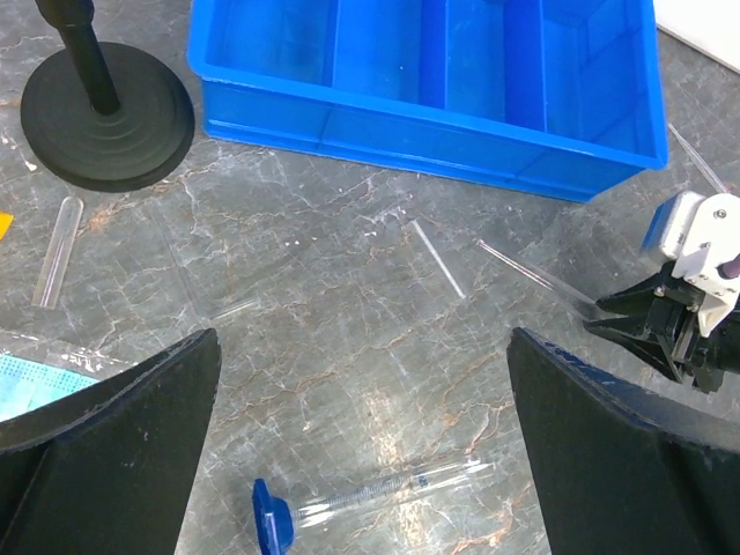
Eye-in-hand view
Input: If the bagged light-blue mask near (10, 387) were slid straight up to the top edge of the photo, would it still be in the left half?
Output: yes
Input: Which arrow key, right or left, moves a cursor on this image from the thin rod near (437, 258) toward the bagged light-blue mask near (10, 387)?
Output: left
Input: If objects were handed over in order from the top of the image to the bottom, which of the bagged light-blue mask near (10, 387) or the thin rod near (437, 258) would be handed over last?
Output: the bagged light-blue mask
